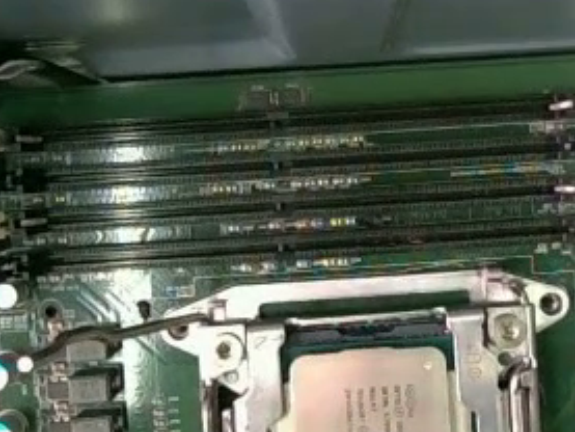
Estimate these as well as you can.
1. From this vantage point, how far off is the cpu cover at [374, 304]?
8.1 in.
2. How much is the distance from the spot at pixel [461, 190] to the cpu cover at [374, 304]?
1.4 in
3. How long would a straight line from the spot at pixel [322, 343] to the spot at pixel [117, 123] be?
About 3.0 in, straight-line.
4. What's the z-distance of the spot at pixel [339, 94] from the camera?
I'd estimate 8.1 in.
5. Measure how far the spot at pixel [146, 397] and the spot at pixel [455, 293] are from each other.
Looks like 3.2 in.
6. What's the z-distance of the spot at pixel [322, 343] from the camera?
That's 8.1 in.
